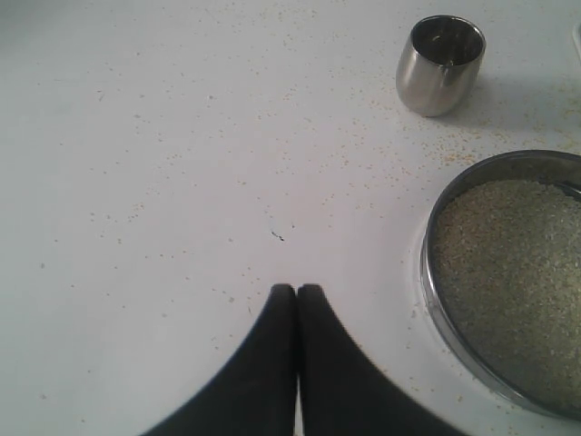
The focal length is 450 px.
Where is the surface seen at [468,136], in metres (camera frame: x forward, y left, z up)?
(0.446, -0.179, 0.061)

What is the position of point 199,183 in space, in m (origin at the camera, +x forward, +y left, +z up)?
(0.431, 0.086, 0.014)

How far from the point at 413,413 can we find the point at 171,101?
1.521 ft

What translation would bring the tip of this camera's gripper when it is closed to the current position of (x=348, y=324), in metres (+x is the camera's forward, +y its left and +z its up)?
(0.241, -0.046, -0.070)

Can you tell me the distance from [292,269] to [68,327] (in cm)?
18.8

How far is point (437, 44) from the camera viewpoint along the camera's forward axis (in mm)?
441

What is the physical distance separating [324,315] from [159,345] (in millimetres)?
297

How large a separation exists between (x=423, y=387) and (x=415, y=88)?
0.861 ft

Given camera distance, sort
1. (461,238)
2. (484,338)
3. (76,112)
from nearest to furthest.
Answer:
1. (484,338)
2. (461,238)
3. (76,112)

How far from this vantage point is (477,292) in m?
0.36

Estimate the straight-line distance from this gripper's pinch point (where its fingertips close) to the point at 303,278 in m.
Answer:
0.26

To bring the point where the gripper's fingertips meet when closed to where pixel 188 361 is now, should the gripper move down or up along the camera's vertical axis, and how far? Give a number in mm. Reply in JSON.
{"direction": "down", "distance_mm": 95}

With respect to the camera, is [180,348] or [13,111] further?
[13,111]

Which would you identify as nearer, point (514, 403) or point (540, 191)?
point (514, 403)

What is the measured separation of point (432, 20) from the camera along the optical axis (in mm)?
425

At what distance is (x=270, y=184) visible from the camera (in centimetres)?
42.7

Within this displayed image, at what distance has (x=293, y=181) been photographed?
42.9 centimetres

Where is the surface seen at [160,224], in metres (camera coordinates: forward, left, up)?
(0.410, 0.118, -0.025)

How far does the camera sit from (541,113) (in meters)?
0.46

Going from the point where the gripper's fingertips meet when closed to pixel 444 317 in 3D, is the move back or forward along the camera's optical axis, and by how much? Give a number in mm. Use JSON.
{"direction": "forward", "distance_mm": 200}

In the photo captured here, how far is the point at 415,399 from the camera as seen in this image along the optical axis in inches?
13.10

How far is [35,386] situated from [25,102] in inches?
11.85

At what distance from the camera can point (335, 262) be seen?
0.39 m

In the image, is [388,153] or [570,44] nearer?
[388,153]

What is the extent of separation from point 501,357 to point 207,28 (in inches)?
17.96

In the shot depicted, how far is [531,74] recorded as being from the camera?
18.97 inches

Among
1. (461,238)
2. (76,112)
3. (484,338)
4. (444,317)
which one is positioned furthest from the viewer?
(76,112)
